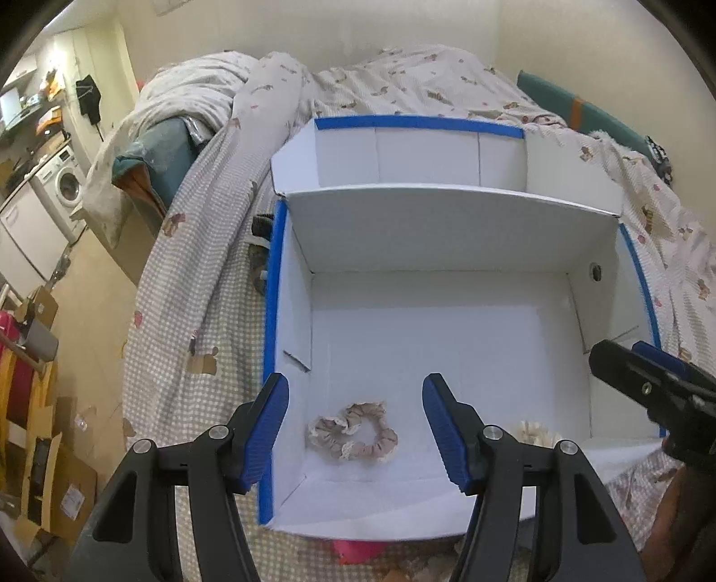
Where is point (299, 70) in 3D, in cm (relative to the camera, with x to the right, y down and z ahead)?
(-23.3, -90.4, 85.3)

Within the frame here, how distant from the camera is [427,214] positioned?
21.8 cm

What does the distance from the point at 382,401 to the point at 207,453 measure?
0.670 feet

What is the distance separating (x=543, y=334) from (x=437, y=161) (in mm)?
288

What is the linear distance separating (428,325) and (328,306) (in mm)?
107

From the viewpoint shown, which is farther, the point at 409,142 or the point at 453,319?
the point at 409,142

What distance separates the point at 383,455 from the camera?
216mm

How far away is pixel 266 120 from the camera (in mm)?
542

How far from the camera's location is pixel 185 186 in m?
0.383

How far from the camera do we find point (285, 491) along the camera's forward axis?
15.1cm

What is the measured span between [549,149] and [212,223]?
52.0 centimetres

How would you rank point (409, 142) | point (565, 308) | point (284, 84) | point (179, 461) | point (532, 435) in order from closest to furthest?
point (179, 461) < point (532, 435) < point (565, 308) < point (409, 142) < point (284, 84)

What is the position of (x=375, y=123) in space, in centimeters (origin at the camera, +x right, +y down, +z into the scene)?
(2.6, -25.3, 36.4)

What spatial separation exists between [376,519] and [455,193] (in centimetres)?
23.4

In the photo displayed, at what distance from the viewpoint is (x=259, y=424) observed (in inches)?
3.17

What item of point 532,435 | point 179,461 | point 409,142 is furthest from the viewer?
point 409,142

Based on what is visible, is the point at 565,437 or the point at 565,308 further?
the point at 565,308

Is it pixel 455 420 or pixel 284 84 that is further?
pixel 284 84

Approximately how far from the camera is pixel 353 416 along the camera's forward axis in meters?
0.233

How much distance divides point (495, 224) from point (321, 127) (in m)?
0.295

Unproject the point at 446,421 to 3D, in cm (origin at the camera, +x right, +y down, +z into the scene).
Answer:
(2.9, 4.3, 8.1)

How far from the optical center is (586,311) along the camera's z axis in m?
0.254

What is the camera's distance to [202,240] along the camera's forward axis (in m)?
0.352
